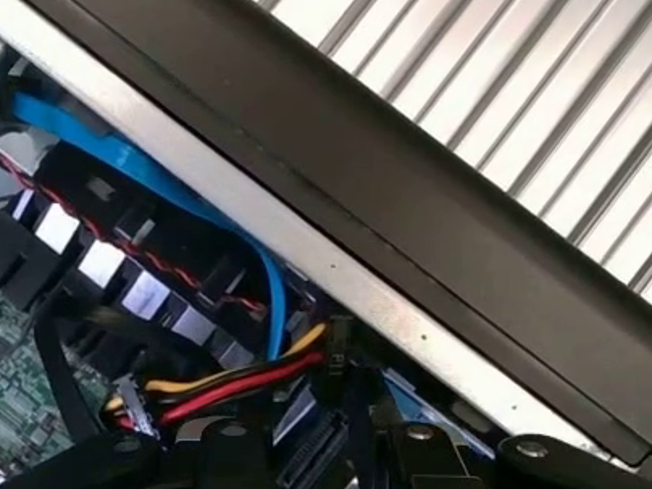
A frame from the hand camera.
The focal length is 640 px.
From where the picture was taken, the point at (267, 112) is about 15.6 centimetres away.
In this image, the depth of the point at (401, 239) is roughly 15.9 centimetres.
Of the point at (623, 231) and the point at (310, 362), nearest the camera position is the point at (310, 362).
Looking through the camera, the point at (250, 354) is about 22.9 centimetres away.
